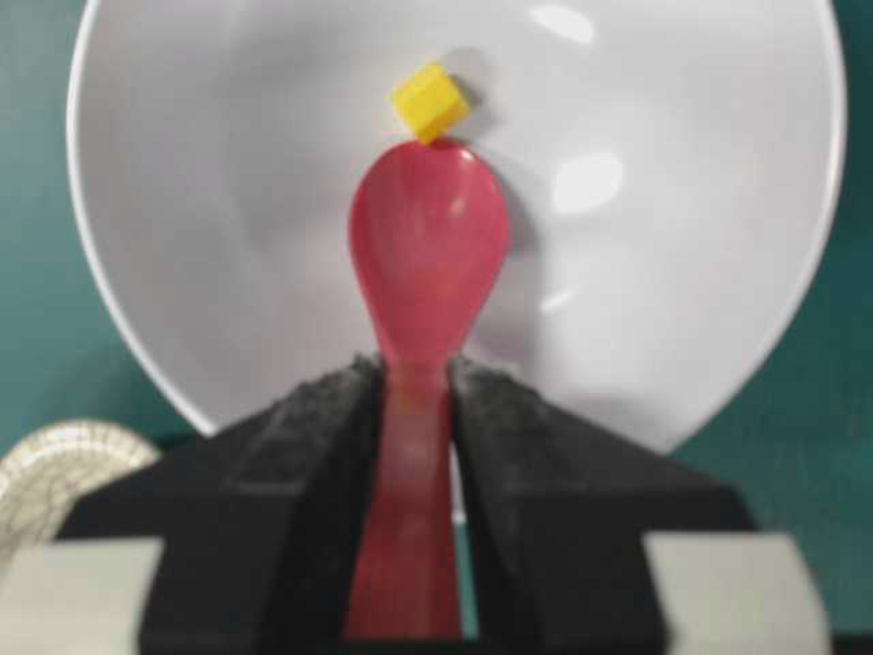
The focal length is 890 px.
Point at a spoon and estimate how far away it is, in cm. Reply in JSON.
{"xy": [427, 261], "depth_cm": 19.6}
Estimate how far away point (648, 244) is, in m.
0.210
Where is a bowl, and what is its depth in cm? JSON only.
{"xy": [682, 206], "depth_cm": 20.5}
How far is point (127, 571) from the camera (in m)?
0.074
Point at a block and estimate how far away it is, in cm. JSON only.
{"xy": [430, 101], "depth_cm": 21.3}
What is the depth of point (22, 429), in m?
0.260
